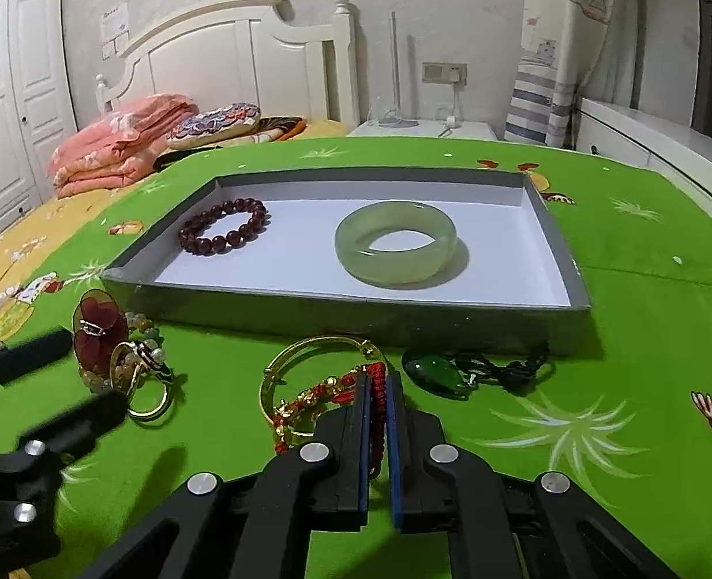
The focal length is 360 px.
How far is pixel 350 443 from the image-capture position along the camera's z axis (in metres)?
0.084

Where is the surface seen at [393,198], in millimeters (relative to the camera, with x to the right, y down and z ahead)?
(32, -79, 302)

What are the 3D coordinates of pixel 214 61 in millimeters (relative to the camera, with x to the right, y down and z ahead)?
(-667, -1047, 1304)

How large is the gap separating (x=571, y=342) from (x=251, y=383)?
6.17 inches

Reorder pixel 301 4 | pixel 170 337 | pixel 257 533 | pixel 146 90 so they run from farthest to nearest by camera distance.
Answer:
1. pixel 146 90
2. pixel 301 4
3. pixel 170 337
4. pixel 257 533

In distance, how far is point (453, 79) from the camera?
119.3 centimetres

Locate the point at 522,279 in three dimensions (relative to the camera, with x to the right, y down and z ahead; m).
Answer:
(0.103, -0.007, 0.204)

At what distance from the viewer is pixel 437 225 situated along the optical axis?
0.237 meters

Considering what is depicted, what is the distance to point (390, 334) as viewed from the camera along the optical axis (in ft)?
0.548

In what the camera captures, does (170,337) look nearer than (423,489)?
No

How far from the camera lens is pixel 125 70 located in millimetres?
1375

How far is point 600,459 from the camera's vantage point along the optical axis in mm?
109

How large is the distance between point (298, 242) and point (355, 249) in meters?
0.066

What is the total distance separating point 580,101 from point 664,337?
85.4cm

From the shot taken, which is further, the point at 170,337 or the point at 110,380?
the point at 170,337

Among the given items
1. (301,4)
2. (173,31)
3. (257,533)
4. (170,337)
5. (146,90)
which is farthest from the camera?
(146,90)

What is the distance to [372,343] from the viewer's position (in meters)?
0.168

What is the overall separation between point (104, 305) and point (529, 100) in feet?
3.818

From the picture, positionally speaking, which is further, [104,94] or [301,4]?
[104,94]

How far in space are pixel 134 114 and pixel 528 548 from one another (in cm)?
163.5

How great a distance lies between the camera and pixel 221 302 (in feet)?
0.587

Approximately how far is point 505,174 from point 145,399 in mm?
303

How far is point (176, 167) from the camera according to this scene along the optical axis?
52.7cm
